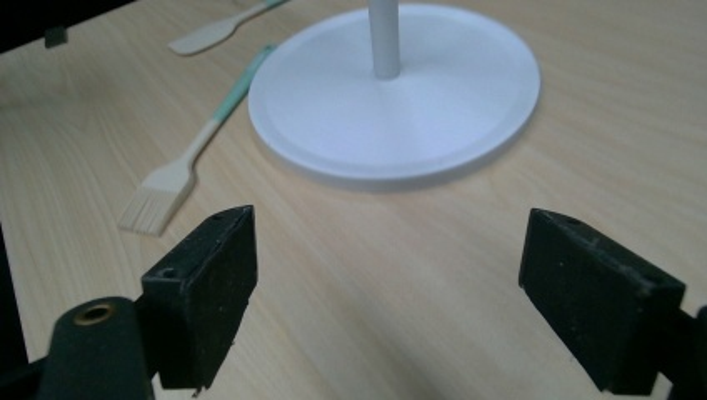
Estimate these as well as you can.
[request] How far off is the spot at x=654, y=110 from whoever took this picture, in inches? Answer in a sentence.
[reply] The camera is separated from the spot at x=654, y=110 by 9.0 in.
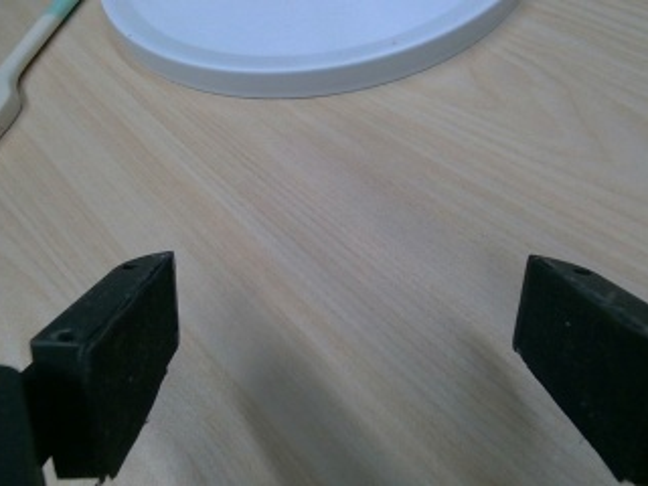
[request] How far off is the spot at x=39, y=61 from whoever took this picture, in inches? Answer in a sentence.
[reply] The camera is separated from the spot at x=39, y=61 by 7.7 in.
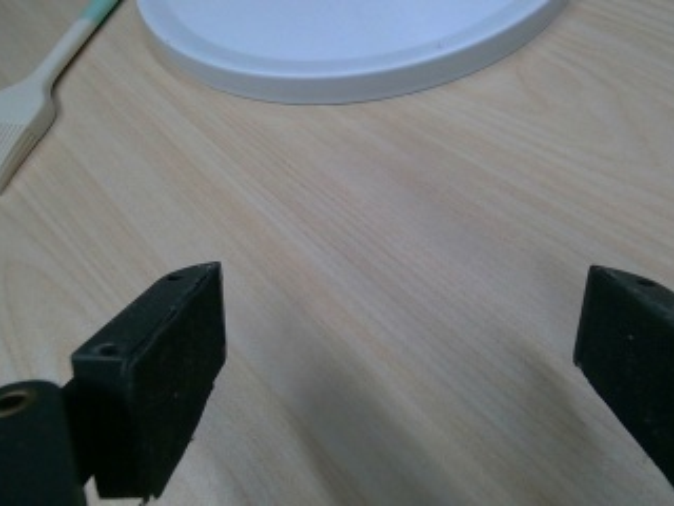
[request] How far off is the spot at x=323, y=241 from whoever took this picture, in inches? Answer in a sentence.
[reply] The camera is separated from the spot at x=323, y=241 by 5.6 in.
